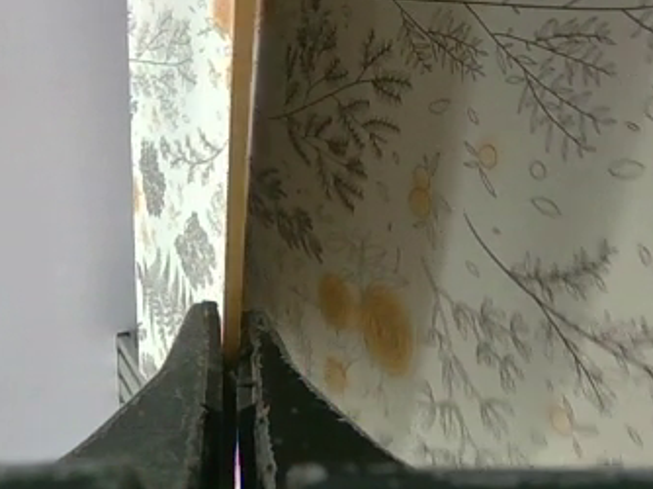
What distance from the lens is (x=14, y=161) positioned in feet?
2.061

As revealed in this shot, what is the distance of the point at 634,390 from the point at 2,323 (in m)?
0.596

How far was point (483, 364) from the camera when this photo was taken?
0.285m

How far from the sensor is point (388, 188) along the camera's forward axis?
318 millimetres

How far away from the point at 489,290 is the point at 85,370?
57.3cm

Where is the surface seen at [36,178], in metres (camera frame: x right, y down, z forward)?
(-0.253, -0.057, 0.643)

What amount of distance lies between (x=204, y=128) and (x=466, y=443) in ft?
0.853

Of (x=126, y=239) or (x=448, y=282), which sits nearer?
(x=448, y=282)

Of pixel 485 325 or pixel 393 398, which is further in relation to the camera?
pixel 393 398

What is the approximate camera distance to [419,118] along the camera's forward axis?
0.293m

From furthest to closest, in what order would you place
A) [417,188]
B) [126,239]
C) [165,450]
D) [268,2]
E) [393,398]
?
[126,239] → [268,2] → [393,398] → [417,188] → [165,450]

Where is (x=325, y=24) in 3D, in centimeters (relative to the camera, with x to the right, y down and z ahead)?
(-0.1, -9.6, 33.5)

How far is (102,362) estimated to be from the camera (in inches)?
29.81

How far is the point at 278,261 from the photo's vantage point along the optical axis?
1.359 ft

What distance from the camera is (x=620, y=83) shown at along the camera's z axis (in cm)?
21.7

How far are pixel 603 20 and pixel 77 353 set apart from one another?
0.634m

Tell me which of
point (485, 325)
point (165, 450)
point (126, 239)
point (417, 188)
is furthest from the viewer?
point (126, 239)

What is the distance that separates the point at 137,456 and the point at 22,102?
0.598m

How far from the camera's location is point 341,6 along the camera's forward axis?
1.058 feet

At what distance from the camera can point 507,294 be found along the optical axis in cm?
26.9

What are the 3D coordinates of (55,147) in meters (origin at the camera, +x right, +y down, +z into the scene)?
(-0.234, -0.084, 0.642)

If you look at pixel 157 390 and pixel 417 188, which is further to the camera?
pixel 417 188

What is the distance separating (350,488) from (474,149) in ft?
0.807
